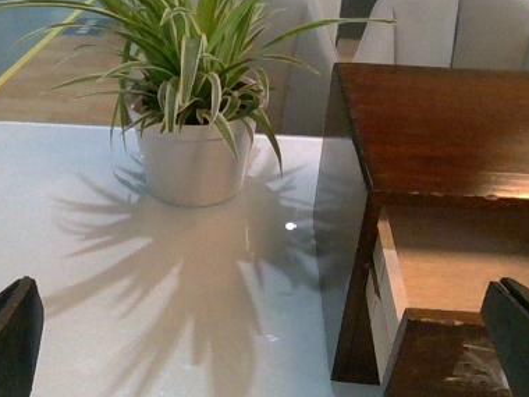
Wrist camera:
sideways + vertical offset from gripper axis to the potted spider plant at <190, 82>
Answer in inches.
Move 0.9in left and 3.9in down.
